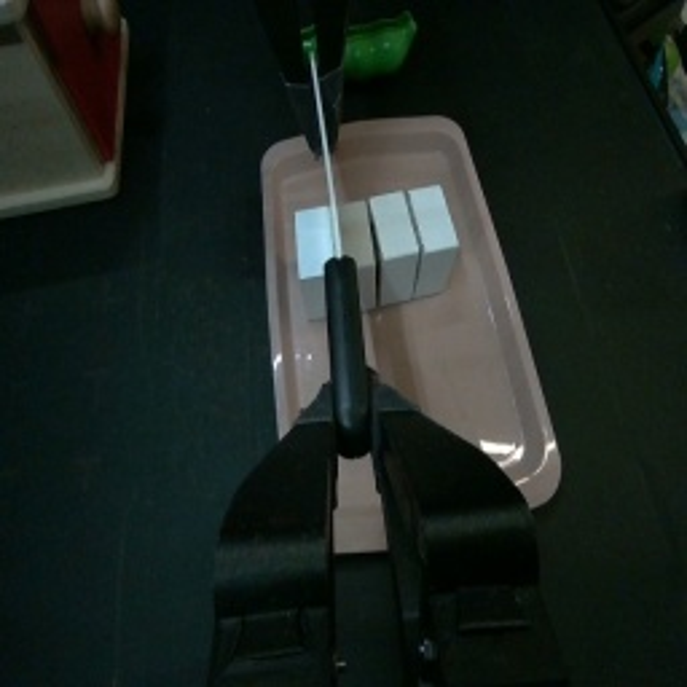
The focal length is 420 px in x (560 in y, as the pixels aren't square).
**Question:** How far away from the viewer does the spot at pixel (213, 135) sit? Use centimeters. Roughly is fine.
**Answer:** 33 centimeters.

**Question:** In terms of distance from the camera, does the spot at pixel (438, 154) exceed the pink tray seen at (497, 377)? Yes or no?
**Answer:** Yes.

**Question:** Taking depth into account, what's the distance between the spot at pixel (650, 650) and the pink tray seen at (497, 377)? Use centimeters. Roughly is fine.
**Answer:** 12 centimeters.

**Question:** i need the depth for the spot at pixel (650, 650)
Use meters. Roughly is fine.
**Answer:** 0.20 meters.

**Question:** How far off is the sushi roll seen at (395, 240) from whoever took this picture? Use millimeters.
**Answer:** 231 millimeters.

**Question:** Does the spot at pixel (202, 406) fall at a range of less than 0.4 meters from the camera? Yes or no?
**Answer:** Yes.

